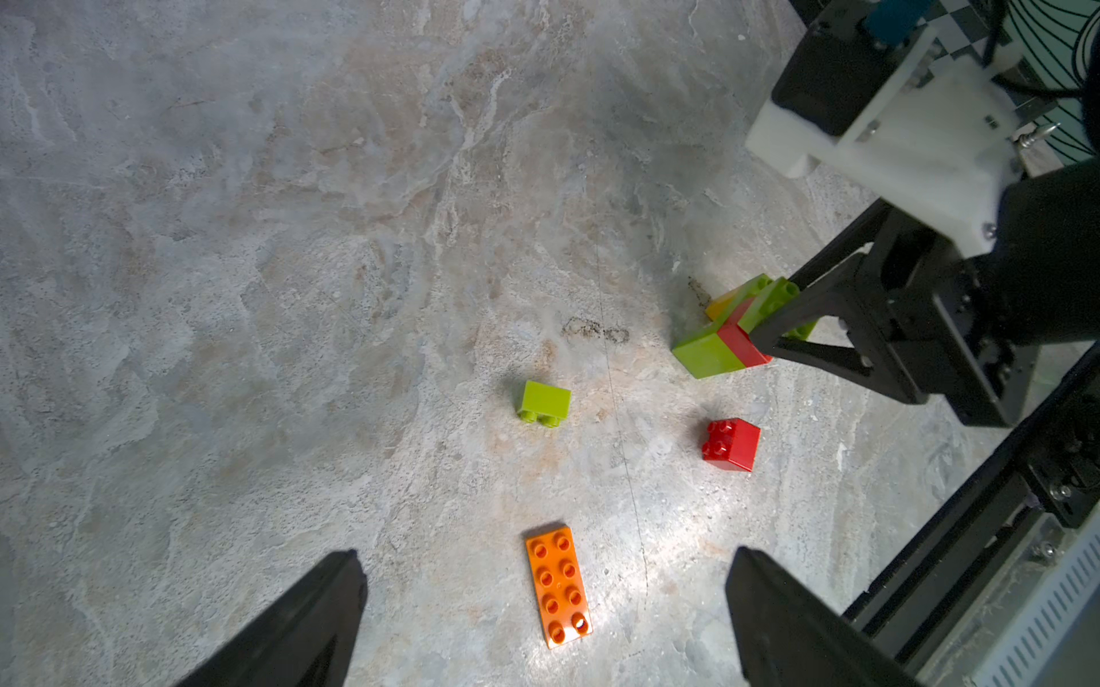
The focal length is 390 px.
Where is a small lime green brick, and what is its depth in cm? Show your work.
Location: (544, 406)
Edge pixels: (522, 399), (568, 411)
Apparent size = sqrt((568 - 522)**2 + (411 - 399)**2) = 48 px
Actual size ~ 3.2 cm
Distance = focal length * actual size / apparent size = 390 * 3.2 / 48 = 26.0 cm
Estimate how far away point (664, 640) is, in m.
0.273
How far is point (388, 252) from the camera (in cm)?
29.4
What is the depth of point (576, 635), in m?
0.255
